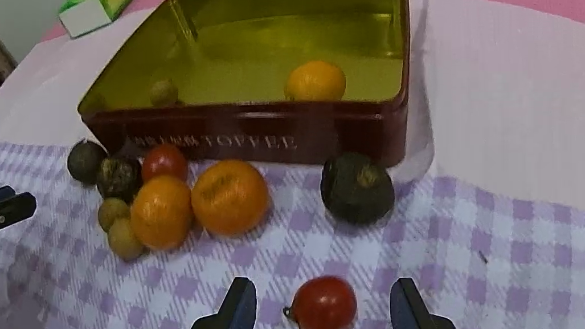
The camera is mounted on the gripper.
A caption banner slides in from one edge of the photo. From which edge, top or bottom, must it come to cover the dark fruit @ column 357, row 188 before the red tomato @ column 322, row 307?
top
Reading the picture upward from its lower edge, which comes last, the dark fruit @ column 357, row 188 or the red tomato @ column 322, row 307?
the dark fruit
